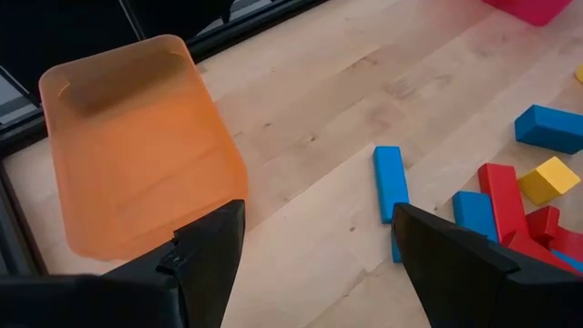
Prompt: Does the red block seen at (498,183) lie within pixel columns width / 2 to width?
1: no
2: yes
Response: 2

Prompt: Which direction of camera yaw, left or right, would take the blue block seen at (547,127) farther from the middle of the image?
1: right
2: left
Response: 2

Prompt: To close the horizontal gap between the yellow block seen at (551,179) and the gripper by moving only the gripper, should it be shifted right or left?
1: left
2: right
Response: 2

